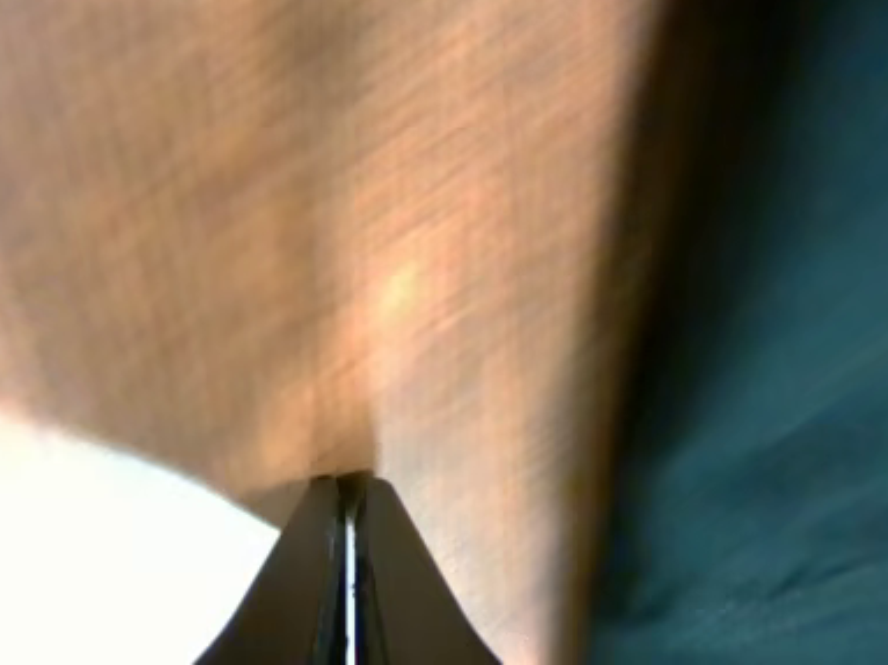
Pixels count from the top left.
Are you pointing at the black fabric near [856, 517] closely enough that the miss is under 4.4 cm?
No

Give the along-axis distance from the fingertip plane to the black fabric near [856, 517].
3 cm

